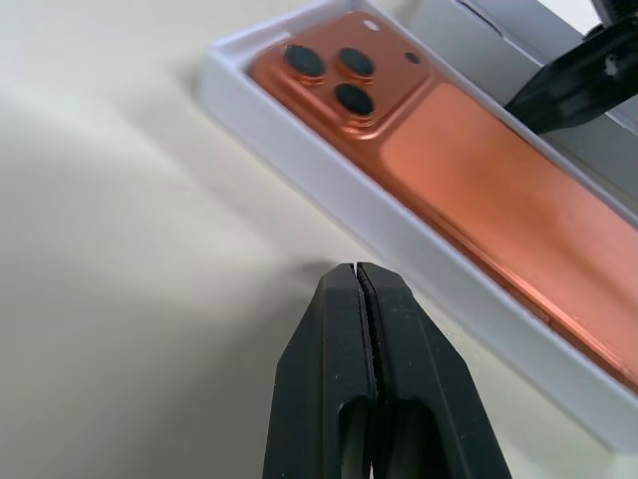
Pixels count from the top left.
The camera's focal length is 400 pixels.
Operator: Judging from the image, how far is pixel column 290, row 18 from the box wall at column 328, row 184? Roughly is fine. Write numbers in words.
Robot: Six centimetres.
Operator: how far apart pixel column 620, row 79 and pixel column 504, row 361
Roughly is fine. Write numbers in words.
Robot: Fourteen centimetres.
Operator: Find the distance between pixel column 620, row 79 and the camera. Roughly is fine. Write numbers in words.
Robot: Sixteen centimetres.
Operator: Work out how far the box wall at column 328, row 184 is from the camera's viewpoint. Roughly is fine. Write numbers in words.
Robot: Eleven centimetres.
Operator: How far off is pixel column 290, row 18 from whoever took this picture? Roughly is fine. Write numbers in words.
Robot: Twelve centimetres.
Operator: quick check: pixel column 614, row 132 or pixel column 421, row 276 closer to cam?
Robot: Pixel column 421, row 276.
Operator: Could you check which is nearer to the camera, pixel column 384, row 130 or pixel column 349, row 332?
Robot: Pixel column 349, row 332.
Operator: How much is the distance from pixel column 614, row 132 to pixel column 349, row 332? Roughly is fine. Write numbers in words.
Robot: Twenty centimetres.
